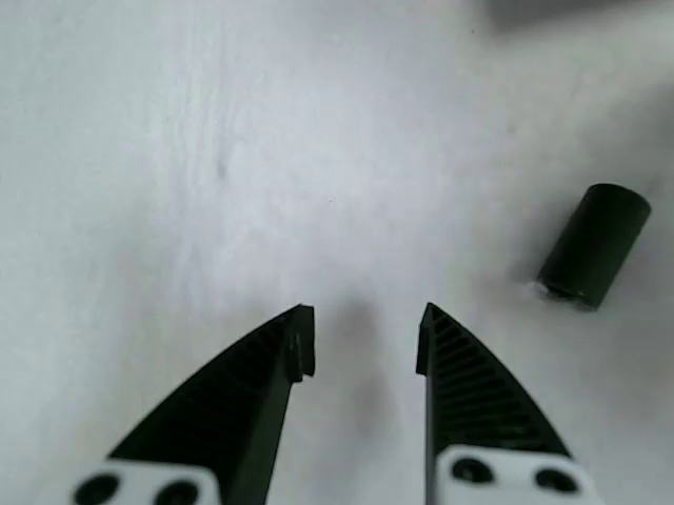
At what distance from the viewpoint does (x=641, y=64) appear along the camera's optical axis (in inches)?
6.25

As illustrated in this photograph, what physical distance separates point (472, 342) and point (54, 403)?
0.15 metres

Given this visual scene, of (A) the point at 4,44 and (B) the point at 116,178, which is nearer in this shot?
(B) the point at 116,178

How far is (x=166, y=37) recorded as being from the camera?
215mm

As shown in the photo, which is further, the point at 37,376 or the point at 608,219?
the point at 37,376

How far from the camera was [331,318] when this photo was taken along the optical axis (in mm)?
158

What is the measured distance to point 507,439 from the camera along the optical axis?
83 millimetres

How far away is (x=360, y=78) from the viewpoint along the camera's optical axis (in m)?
0.18

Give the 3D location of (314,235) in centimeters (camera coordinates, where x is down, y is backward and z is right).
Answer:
(-0.6, -16.9, -0.8)

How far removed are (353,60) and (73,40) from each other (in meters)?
0.14

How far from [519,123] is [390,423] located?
10.8 centimetres

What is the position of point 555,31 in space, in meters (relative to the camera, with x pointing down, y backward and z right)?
(-0.079, -0.170, 0.078)

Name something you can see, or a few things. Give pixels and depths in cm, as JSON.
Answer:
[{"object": "lone sleeve", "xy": [594, 245], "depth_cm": 13.2}]

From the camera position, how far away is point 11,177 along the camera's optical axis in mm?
213

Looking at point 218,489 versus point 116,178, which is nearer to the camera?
point 218,489

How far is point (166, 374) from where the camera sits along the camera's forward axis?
0.547 feet

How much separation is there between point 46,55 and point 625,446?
0.28m

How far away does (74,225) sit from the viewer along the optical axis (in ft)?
0.64
